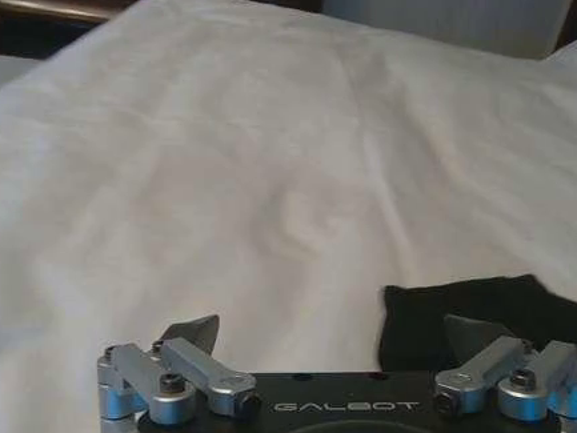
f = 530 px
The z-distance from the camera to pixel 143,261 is 0.31 meters.
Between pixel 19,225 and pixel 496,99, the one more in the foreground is pixel 19,225.
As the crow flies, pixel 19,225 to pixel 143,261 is 0.08 meters.
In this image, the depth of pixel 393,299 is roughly 0.30 meters.
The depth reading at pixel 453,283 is 0.32 meters.
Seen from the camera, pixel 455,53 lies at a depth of 1.14 meters.
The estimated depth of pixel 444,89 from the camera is 0.77 meters.
